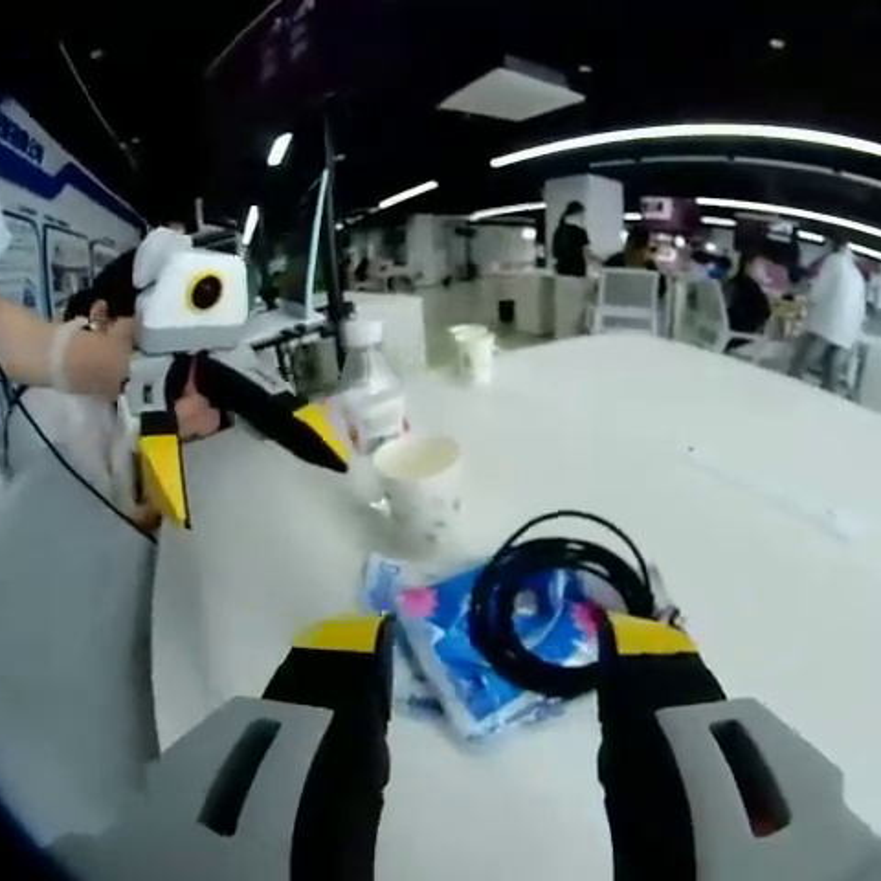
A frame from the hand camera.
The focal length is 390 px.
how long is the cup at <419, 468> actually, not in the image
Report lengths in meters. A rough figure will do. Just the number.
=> 0.10
